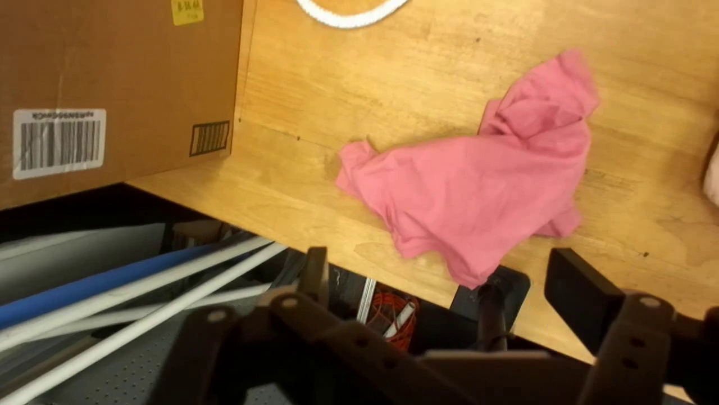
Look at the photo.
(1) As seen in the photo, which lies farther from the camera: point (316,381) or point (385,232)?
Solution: point (385,232)
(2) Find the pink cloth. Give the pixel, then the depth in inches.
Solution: (471,191), 17.2 in
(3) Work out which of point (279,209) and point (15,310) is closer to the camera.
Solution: point (279,209)
